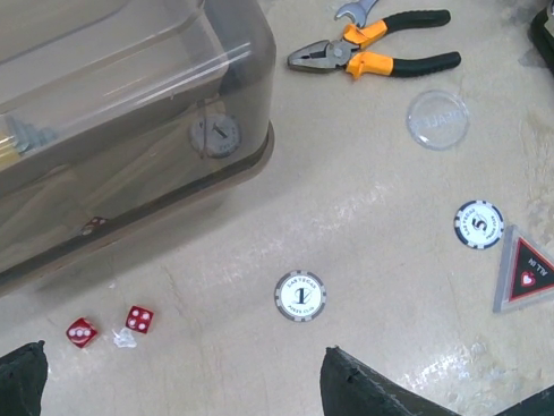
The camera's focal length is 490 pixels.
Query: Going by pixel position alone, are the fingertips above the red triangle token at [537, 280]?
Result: No.
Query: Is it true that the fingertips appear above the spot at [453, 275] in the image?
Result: No.
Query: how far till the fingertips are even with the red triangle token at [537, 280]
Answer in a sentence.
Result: Only counting the approach direction, the red triangle token at [537, 280] is forward of the fingertip plane by 171 millimetres.
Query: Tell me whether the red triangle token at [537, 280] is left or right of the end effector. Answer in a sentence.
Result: The red triangle token at [537, 280] lies to the gripper's right.
